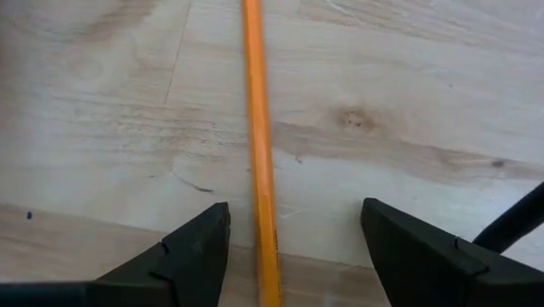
Q: Find the depth of the orange-yellow pencil at (258, 146). Measure in cm.
A: 10.4
Q: camera to the point at (392, 241) distance pls
Measure in cm.
A: 8.5
Q: I need the actual distance from the point at (57, 270) to the point at (191, 48), not the on-screen one. Measure in cm.
A: 8.8
Q: What is the depth value of the point at (72, 103) in cm?
A: 10.8
Q: Give me the direct distance from the point at (112, 176) to the orange-yellow pencil at (258, 146). Measure in cm.
A: 5.1
